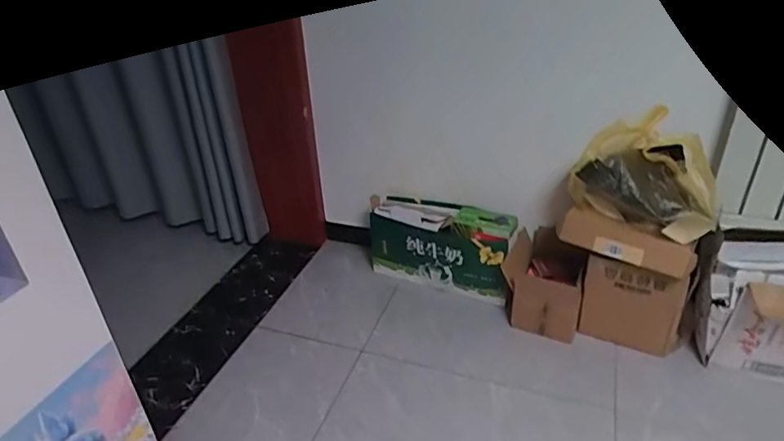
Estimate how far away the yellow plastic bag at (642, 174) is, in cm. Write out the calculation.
Endpoints: (567, 180), (715, 180)
Physical size ≈ 40.4 cm
Size in pixels = 715 − 567 = 148 px
Focal length ≈ 540 px
Distance = focal length × physical size ÷ size in pixels = 540 × 40.4 ÷ 148 = 147.4 cm
